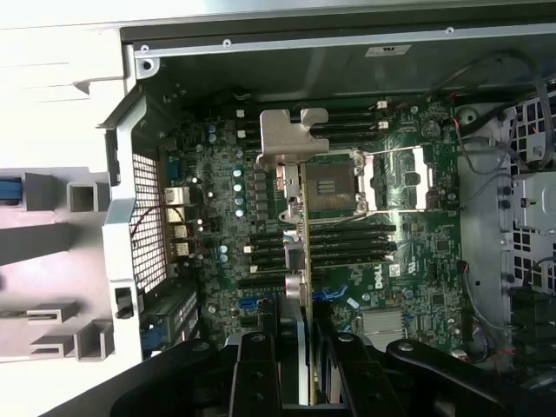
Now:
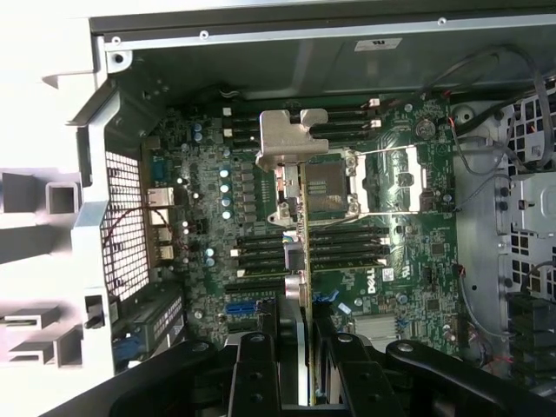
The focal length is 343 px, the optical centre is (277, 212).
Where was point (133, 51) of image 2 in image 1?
[160, 58]
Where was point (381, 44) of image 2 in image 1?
[391, 51]
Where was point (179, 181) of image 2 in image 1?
[194, 180]
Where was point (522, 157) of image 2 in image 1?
[524, 157]
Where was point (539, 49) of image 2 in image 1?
[540, 55]
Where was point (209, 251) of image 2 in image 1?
[223, 248]
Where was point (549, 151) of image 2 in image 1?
[550, 151]
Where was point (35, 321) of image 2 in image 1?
[55, 315]
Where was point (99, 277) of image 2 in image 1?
[128, 270]
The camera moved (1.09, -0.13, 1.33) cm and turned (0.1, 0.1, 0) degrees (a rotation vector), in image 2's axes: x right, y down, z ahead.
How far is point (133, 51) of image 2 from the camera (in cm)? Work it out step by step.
Same point in image 1: (160, 58)
Lens distortion: small
Without the rotation = (160, 58) rotated by (-0.1, -0.1, 0) degrees = (159, 59)
Parallax in x = 159 - 133 = 26 px
Pixels from centre = 159 - 277 = -118 px
Depth = (focal length × move right - pixels from centre × move ahead) / parallax = (343 × 1.09 - (-118) × 1.33) / 26 = (373.87 - (-156.94)) / 26 = 530.81 / 26 = 20.4 cm
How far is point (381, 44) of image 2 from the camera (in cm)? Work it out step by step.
Same point in image 1: (391, 51)
Lens distortion: small
Without the rotation = (391, 51) rotated by (-0.1, -0.1, 0) degrees = (390, 52)
Parallax in x = 390 - 381 = 9 px, too small to triangulate
Estimated depth ≈ 23.6 cm
